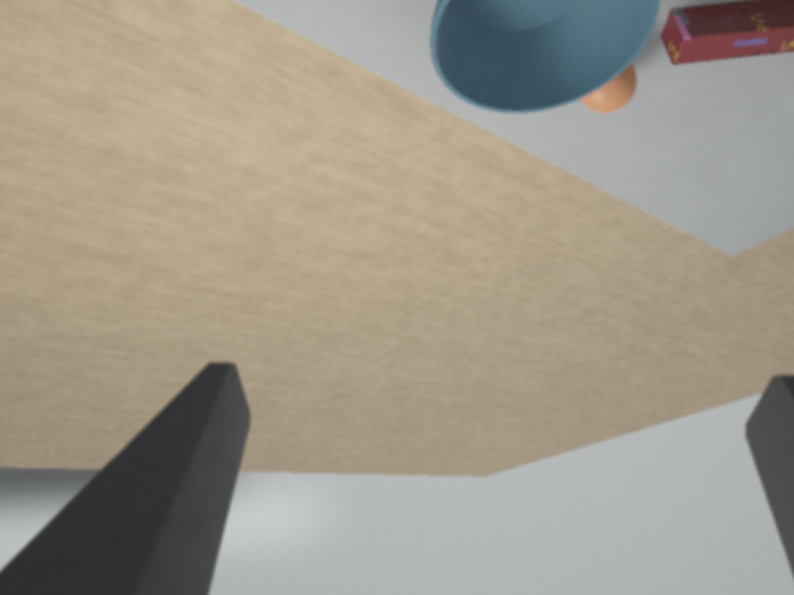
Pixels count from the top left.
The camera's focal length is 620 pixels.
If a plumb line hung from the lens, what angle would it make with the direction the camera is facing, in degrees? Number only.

65

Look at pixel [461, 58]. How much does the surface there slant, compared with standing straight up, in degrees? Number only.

25

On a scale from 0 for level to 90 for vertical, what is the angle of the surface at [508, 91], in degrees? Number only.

72

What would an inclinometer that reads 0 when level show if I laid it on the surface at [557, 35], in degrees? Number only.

55

